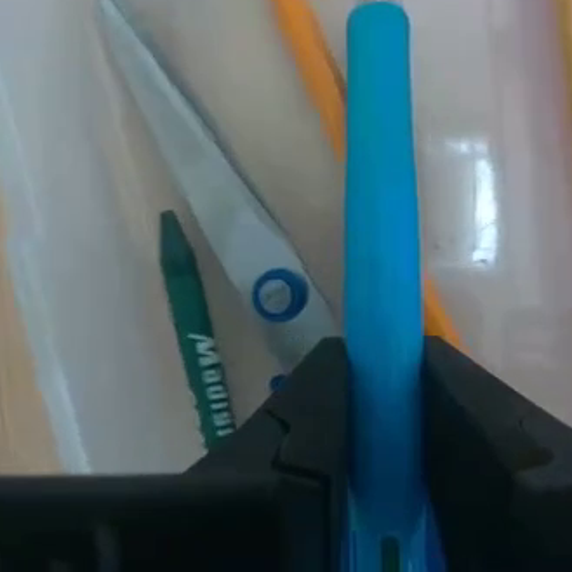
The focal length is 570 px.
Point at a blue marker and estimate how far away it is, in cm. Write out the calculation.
Location: (383, 317)
Edge pixels: (346, 260), (418, 258)
Apparent size = √((418 − 346)² + (260 − 258)²) = 72 px
True size ≈ 1.2 cm
Distance from the camera = focal length × true size / apparent size = 570 × 1.2 / 72 = 9.5 cm
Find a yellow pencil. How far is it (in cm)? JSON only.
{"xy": [322, 77], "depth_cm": 12.3}
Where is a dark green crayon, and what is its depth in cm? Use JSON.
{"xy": [206, 374], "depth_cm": 12.1}
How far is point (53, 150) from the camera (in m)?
0.13
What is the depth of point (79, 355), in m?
0.13
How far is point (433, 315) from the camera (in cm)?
12.1
